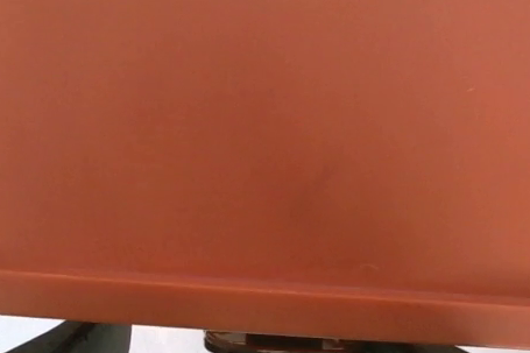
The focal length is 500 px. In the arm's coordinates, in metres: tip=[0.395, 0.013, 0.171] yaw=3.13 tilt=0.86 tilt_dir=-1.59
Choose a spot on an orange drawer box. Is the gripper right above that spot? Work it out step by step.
Orange drawer box: pixel (292, 134)
Going straight down, the gripper lands at: (236, 299)
Offset right in the image ≈ 0.010 m
Offset up in the image ≈ 0.037 m
Image right, in the arm's axes = (cos(yaw), sin(yaw)) = (cos(3.13), sin(3.13)) = (-1.000, 0.012)
Image up, in the arm's axes = (-sin(yaw), cos(yaw)) = (-0.012, -1.000)
Move = offset right × image right + offset up × image up = 0.010 × (-1.000, 0.012) + 0.037 × (-0.012, -1.000) = (-0.010, -0.037) m
New position = tip + move = (0.395, 0.013) + (-0.010, -0.037) = (0.385, -0.024) m
Length of the move = √((-0.010)² + (-0.037)²) = 0.038 m
Lined up (within 0.02 m)? 0.038 ≥ 0.02, so no
